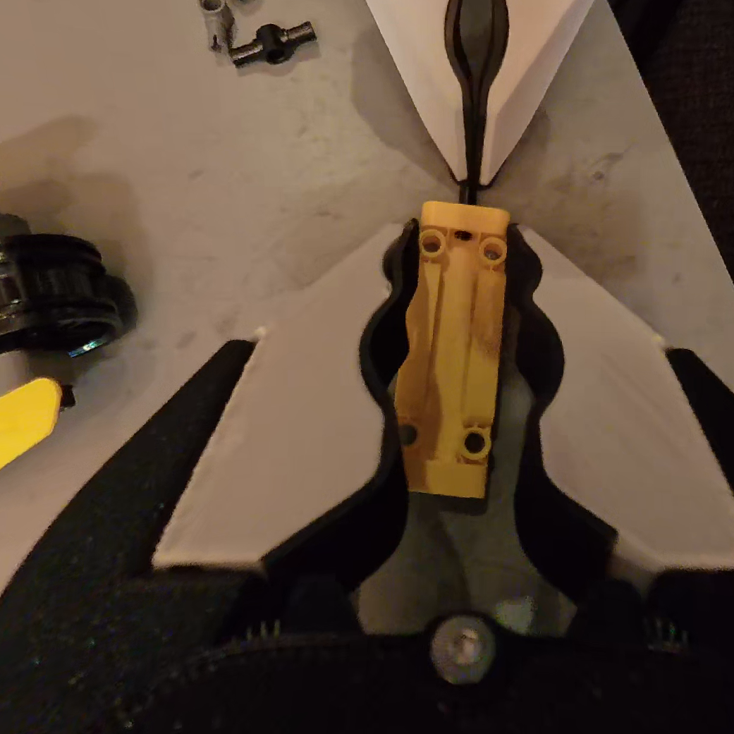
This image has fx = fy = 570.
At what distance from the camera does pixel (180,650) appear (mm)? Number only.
64
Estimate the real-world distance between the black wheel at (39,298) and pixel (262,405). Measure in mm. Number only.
68
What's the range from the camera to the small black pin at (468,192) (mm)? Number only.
147
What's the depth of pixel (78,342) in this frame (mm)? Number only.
148
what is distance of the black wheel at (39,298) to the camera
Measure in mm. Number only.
130
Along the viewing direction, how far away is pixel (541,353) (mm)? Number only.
99
